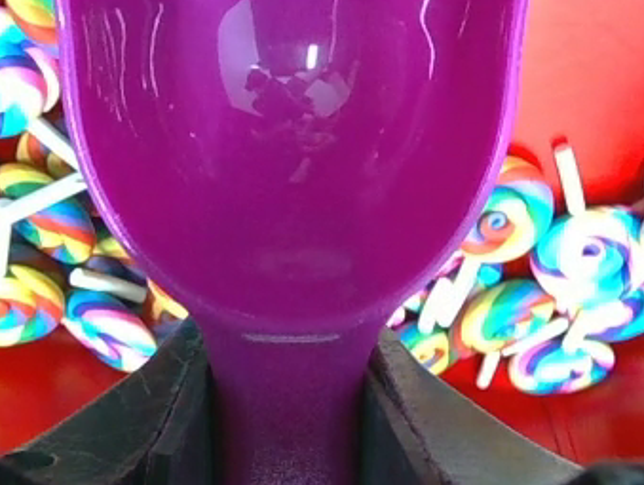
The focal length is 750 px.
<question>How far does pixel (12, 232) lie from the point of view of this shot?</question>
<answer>approx. 166mm</answer>
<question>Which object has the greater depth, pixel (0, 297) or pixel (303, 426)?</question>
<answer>pixel (0, 297)</answer>
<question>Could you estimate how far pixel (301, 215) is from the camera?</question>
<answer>approx. 118mm</answer>
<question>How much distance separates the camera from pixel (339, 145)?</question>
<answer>approx. 124mm</answer>
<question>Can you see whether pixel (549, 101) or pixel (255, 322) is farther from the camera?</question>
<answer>pixel (549, 101)</answer>
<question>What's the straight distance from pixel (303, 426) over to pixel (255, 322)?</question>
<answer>approx. 18mm</answer>
